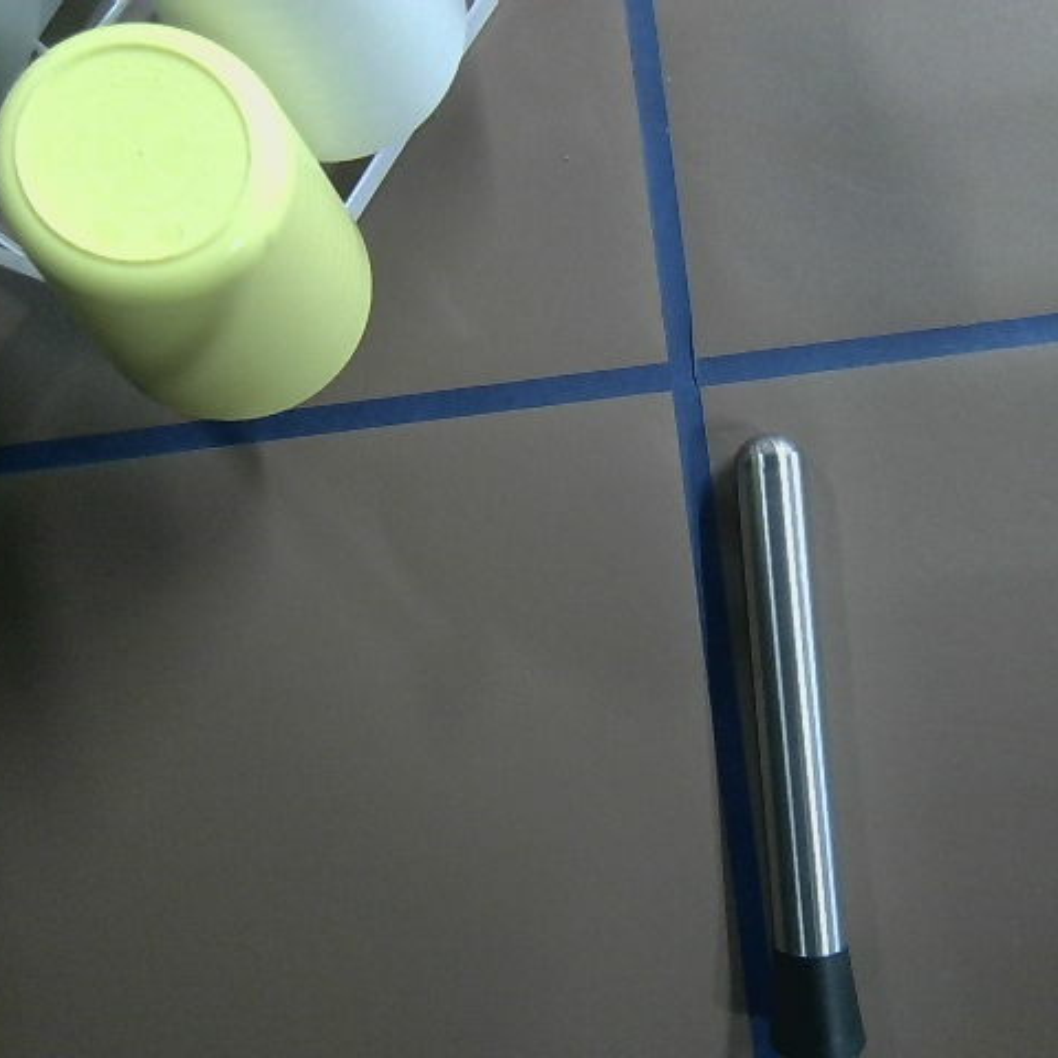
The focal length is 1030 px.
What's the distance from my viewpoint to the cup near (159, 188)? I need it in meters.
0.198 meters
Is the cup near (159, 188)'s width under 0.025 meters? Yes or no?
no
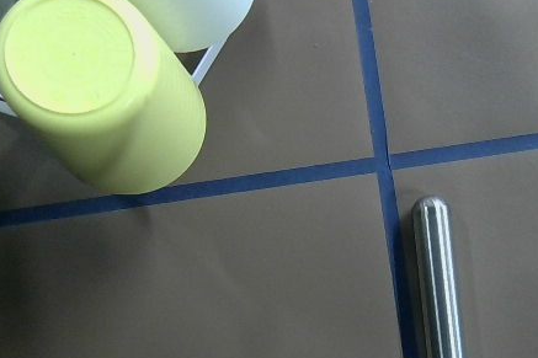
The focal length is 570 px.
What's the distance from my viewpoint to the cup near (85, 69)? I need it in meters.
0.202 meters
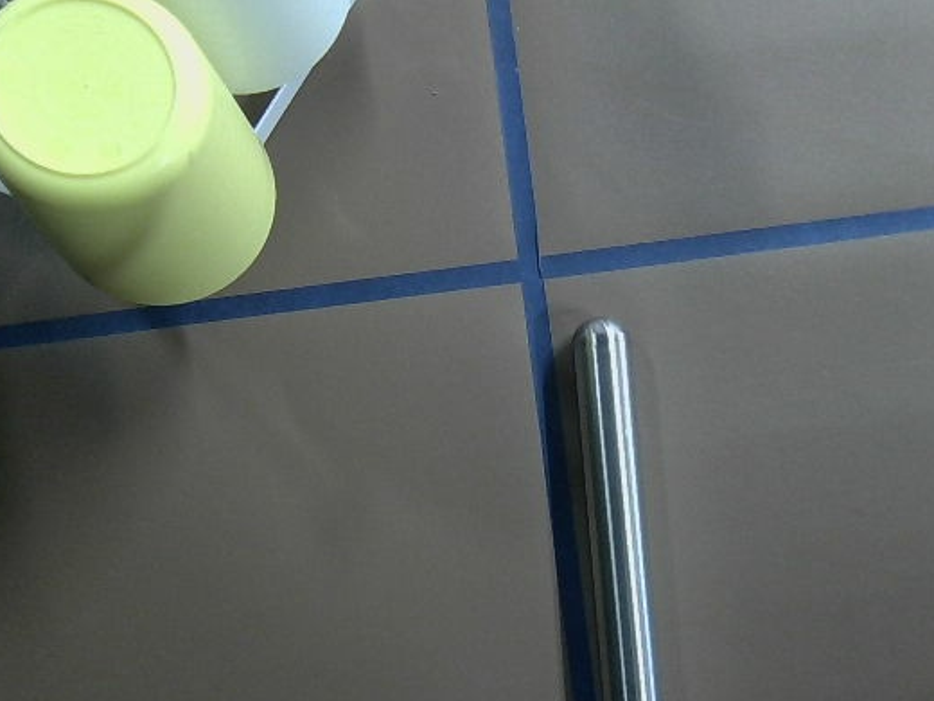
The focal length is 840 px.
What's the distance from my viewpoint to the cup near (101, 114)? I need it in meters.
0.198 meters
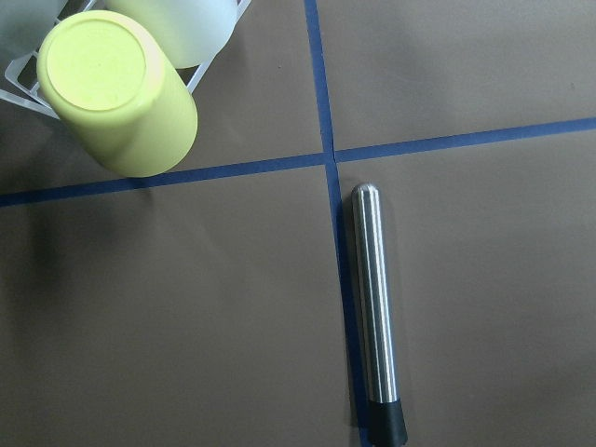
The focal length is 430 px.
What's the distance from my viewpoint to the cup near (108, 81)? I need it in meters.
0.199 meters
